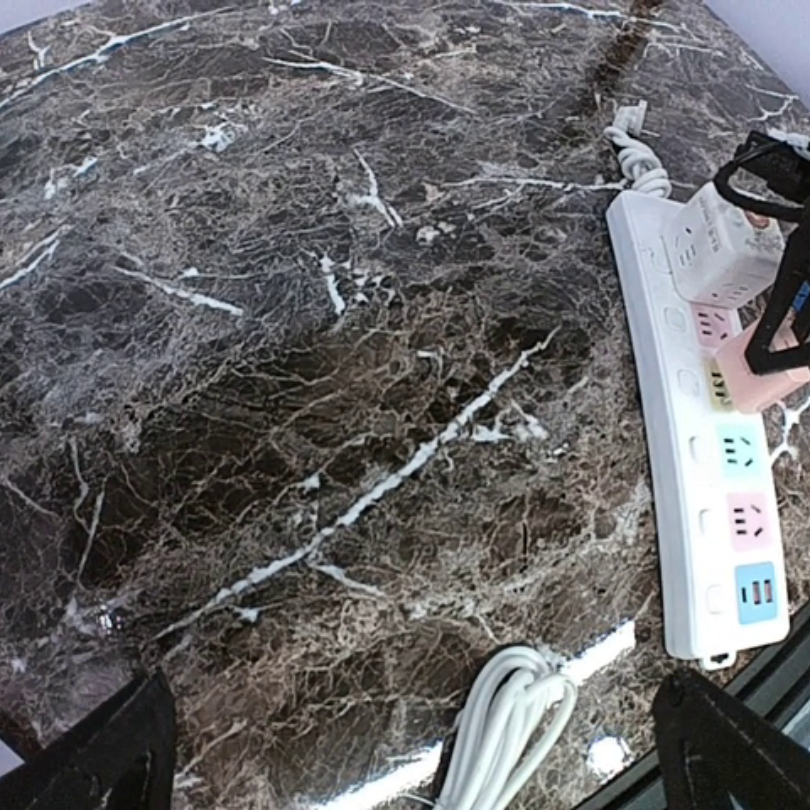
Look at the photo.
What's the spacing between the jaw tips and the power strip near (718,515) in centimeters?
25.6

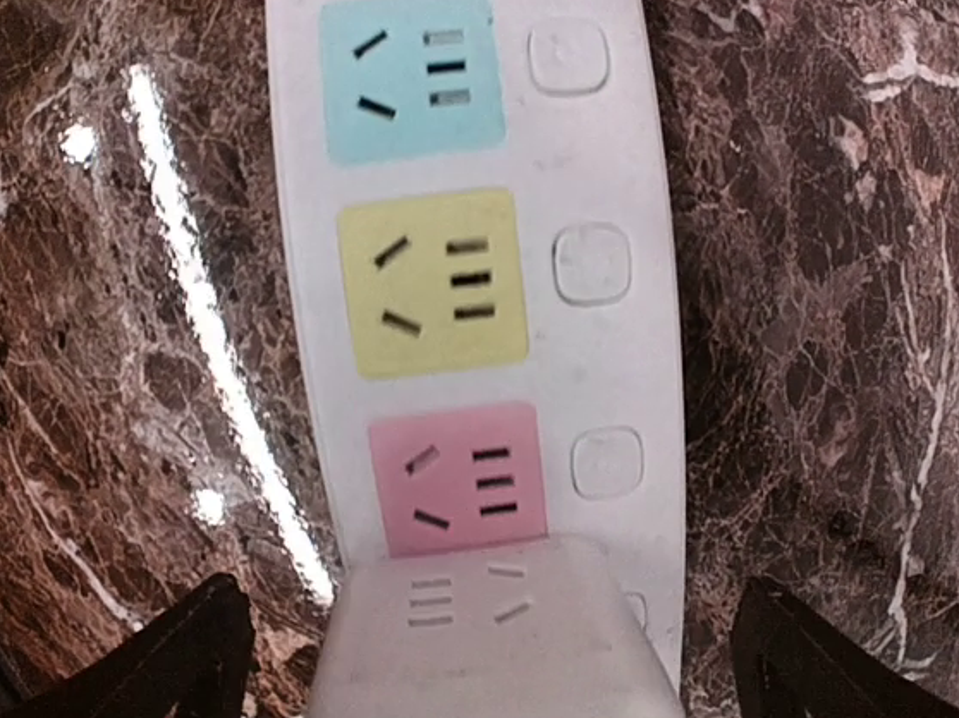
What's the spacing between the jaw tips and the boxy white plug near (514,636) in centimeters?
0.6

